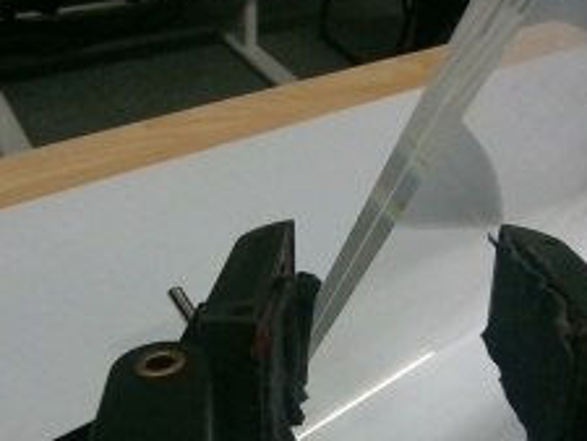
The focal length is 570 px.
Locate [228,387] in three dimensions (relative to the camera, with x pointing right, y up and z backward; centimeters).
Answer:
(-0.9, -2.3, -7.7)

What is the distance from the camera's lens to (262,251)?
9.6 cm

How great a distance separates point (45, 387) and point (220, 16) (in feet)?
6.763

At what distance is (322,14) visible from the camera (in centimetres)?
219.3

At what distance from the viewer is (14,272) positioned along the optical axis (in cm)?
26.1

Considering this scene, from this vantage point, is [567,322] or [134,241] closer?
[567,322]

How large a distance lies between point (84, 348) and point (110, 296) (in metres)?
0.028

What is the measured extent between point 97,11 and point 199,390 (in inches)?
87.45

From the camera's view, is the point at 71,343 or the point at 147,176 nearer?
the point at 71,343

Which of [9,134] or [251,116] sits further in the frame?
[9,134]

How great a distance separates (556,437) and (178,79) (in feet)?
5.771

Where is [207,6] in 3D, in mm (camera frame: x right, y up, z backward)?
(-313, 791, -2183)

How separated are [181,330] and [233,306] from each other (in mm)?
168

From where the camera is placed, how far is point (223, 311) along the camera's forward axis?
0.077m

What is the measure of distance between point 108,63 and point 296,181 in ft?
5.337

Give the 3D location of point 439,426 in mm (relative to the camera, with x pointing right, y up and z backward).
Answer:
(55, -78, -206)

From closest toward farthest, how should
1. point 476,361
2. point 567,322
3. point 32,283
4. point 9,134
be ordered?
point 567,322 < point 476,361 < point 32,283 < point 9,134

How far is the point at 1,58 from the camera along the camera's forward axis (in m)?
1.762

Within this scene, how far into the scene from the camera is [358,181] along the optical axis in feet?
1.076

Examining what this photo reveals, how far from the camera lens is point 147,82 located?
171.3cm

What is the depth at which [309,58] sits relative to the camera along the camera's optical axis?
75.35 inches

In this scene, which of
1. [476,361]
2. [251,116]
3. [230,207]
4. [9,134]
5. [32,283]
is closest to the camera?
[476,361]

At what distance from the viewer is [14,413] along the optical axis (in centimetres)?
20.7
